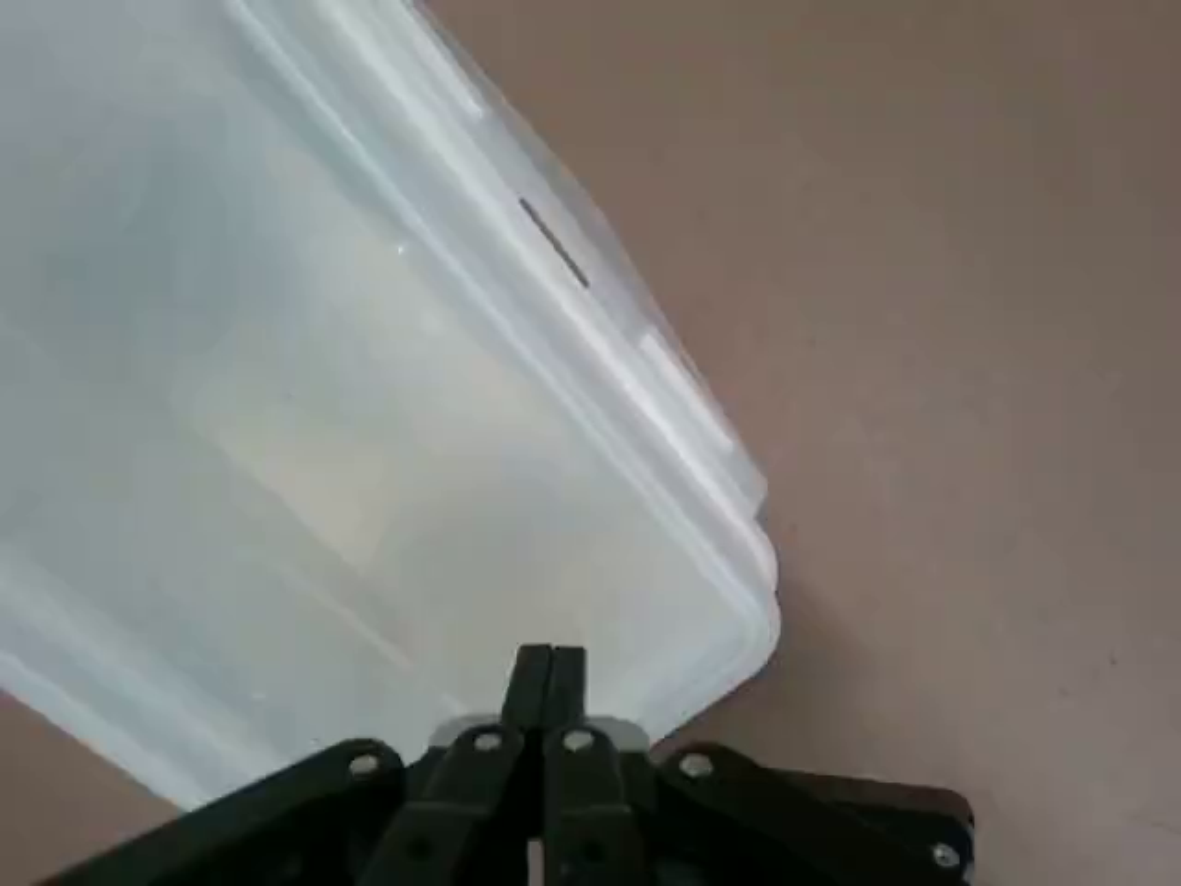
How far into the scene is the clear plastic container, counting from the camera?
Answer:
10.3 inches
